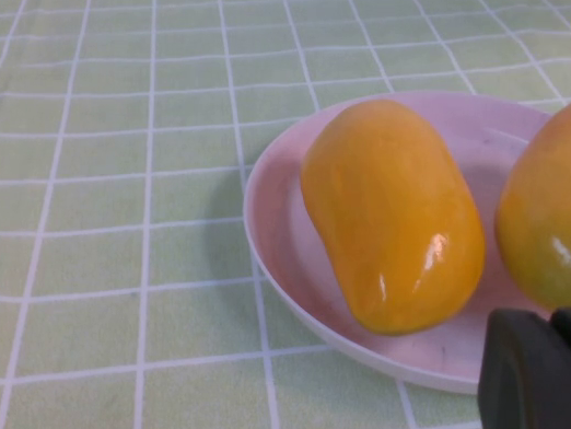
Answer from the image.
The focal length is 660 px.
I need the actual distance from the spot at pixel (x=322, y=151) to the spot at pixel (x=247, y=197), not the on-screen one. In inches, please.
approximately 1.7 inches
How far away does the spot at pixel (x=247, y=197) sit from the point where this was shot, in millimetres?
approximately 294 millimetres
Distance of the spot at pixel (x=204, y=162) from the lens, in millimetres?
approximately 351 millimetres
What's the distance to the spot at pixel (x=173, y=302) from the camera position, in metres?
approximately 0.278 metres
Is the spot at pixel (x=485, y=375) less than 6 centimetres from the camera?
no
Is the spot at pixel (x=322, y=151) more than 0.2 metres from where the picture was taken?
yes
